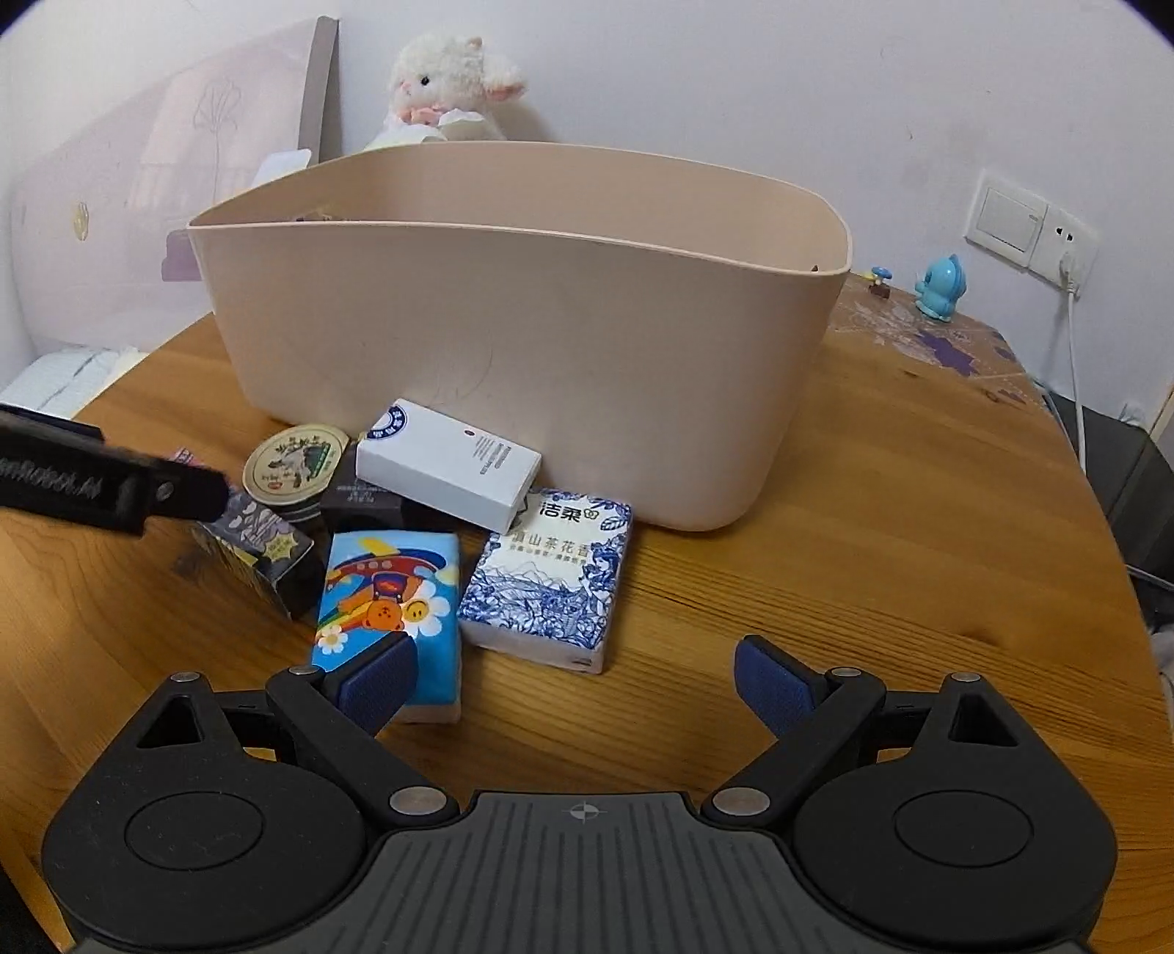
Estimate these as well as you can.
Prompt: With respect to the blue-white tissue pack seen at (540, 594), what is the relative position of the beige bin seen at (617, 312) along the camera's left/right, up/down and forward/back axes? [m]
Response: right 0.023, up 0.082 and back 0.025

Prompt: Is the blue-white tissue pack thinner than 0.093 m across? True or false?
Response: true

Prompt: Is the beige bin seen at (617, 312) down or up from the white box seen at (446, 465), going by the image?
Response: up

